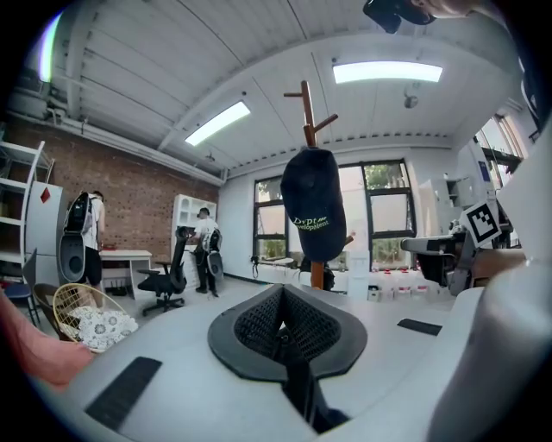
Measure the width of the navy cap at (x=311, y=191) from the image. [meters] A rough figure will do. 0.13
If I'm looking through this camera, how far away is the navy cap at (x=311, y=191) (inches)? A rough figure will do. 11
